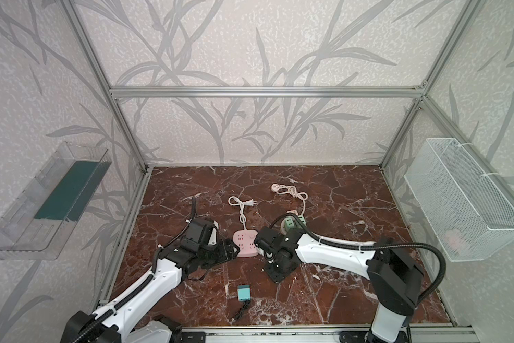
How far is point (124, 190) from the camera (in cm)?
112.9
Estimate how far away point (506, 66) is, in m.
0.68
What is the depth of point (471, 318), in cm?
79.0
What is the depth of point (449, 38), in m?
0.83
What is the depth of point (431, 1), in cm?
77.1
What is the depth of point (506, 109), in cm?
68.4
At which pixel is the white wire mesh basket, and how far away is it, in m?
(476, 227), 0.626 m
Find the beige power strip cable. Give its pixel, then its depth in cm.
(279, 188), 112.6 cm
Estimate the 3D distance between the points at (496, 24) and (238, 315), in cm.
113.5
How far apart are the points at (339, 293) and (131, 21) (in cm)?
111.8
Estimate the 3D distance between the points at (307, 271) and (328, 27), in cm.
82.8
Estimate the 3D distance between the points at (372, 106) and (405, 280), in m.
0.79
